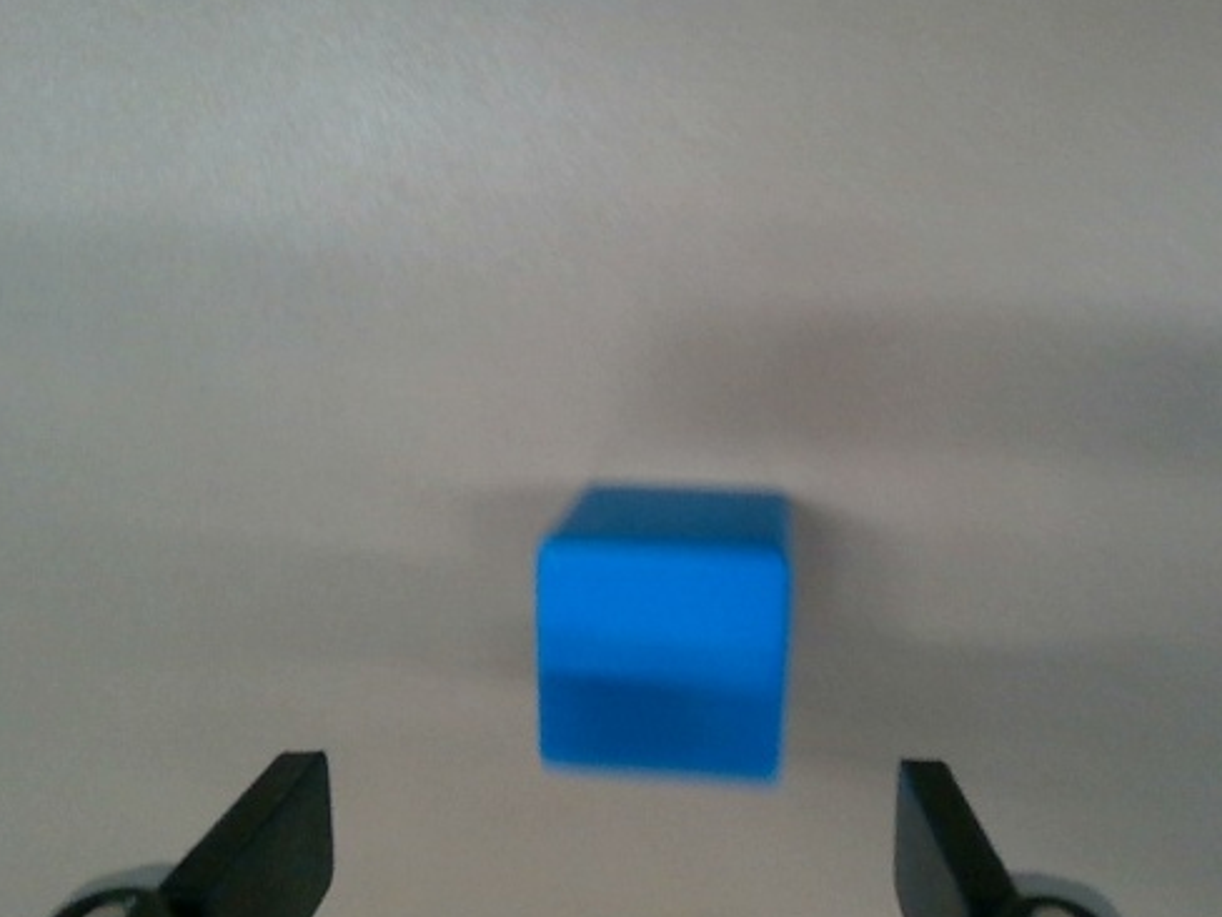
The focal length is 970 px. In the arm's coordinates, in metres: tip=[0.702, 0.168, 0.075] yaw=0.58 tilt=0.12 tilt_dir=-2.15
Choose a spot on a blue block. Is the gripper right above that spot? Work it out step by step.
Blue block: at (662, 582)
Going straight down, the gripper lands at: (646, 709)
Error right in the image: about 0.004 m
Error up in the image: about 0.026 m
Image right, in the arm's axes = (cos(yaw), sin(yaw)) = (cos(0.58), sin(0.58)) = (0.836, 0.548)
Image up, in the arm's axes = (-sin(yaw), cos(yaw)) = (-0.548, 0.836)
Move = error right * image right + error up * image up = 0.004 * (0.836, 0.548) + 0.026 * (-0.548, 0.836) = (-0.011, 0.024) m
Target = tip + move = (0.702, 0.168) + (-0.011, 0.024) = (0.691, 0.192) m
Length of the move = sqrt((-0.011)^2 + 0.024^2) = 0.026 m
Lined up (within 0.02 m)? 0.026 >= 0.02, so no
